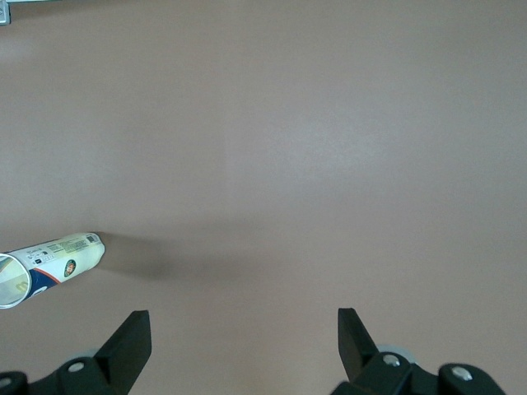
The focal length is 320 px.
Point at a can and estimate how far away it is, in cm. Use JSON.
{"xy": [31, 269], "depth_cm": 43.2}
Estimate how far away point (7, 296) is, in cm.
44.6
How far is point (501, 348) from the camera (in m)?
0.628
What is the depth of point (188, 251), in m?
0.634
